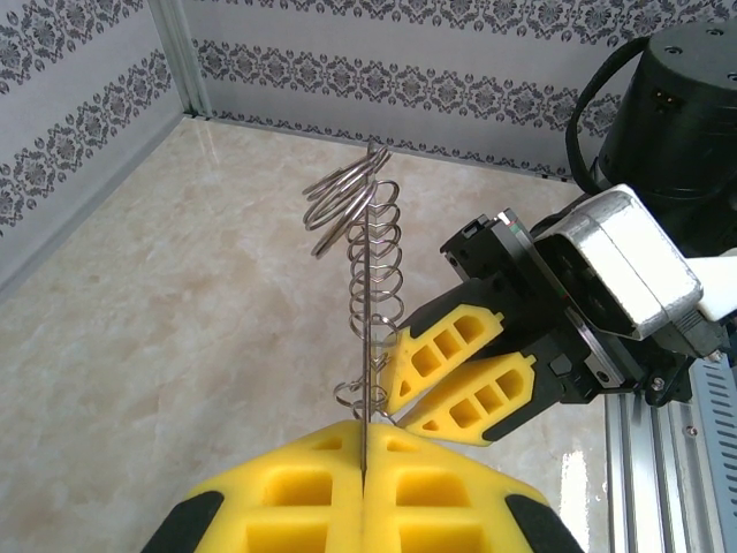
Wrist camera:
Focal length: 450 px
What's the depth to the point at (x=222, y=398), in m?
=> 0.473 metres
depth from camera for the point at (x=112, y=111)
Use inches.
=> 27.8 inches
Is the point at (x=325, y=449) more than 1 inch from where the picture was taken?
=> Yes
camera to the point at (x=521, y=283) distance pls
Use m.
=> 0.198 metres
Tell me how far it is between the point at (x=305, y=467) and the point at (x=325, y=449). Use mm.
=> 7 millimetres
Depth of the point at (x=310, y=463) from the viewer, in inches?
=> 2.9 inches
